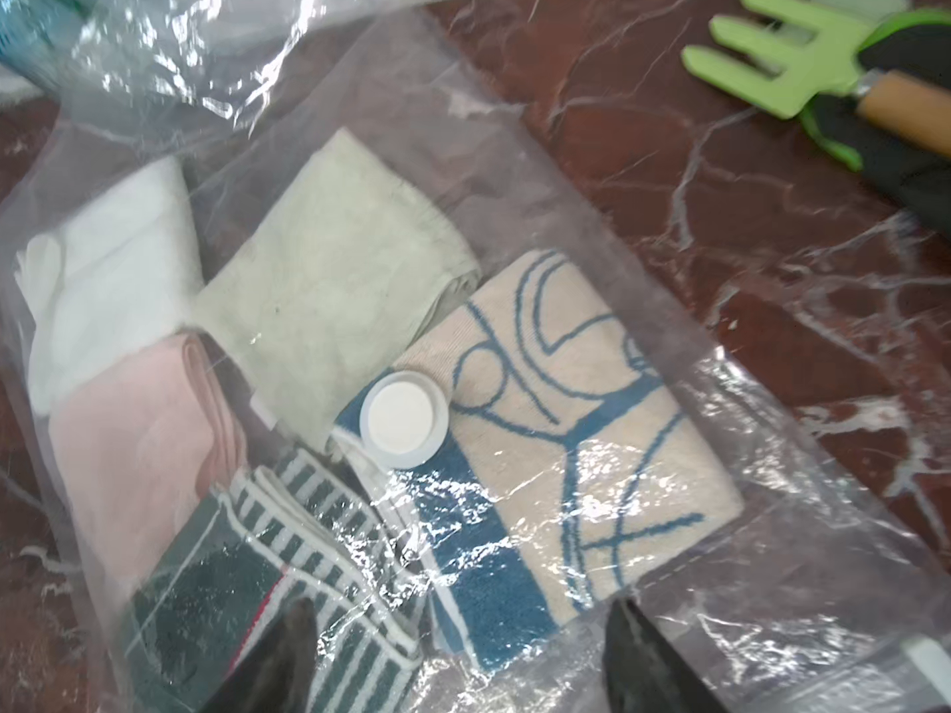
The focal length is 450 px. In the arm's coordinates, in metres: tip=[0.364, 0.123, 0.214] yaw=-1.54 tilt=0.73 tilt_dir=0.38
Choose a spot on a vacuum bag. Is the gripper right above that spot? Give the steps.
Vacuum bag: pixel (755, 581)
Going straight down, the gripper lands at: (549, 521)
Error right in the image ~ 0.112 m
Error up in the image ~ -0.030 m
Image right, in the arm's axes = (cos(yaw), sin(yaw)) = (cos(-1.54), sin(-1.54)) = (0.031, -1.000)
Image up, in the arm's axes = (-sin(yaw), cos(yaw)) = (1.000, 0.031)
Move = error right * image right + error up * image up = 0.112 * (0.031, -1.000) + (-0.030) * (1.000, 0.031) = (-0.027, -0.113) m
New position = tip + move = (0.364, 0.123) + (-0.027, -0.113) = (0.337, 0.010) m
Length of the move = sqrt((-0.027)**2 + (-0.113)**2) = 0.116 m
Lined up (within 0.02 m)? 0.116 >= 0.02, so no
